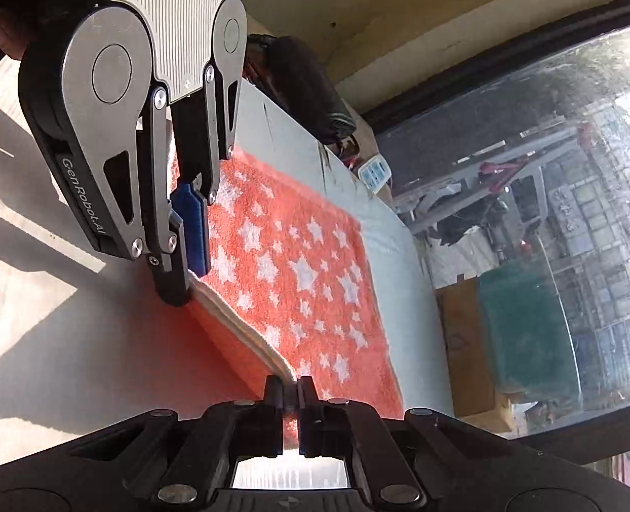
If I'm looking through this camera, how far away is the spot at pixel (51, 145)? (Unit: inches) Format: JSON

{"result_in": 3.3}

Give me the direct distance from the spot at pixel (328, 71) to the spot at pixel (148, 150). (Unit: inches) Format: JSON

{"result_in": 32.0}

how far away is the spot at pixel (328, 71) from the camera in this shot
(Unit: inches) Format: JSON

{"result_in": 32.2}

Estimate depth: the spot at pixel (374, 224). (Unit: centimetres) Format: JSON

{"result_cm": 50.5}

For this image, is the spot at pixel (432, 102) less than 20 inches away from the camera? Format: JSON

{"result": false}

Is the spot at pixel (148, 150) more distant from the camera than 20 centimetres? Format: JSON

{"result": false}

